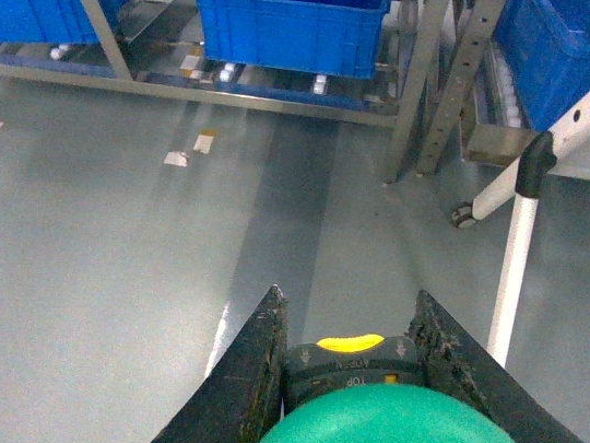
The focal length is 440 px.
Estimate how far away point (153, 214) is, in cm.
112.8
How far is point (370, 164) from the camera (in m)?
1.240
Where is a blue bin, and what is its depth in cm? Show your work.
Pixel: (303, 12)
Edge pixels: (197, 0), (381, 21)
Apparent size = √((381 - 197)² + (21 - 0)²) = 185 px
Physical size ≈ 40.9 cm
Distance = focal length · physical size / apparent size = 440 · 40.9 / 185 = 97.3 cm
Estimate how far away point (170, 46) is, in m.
1.250
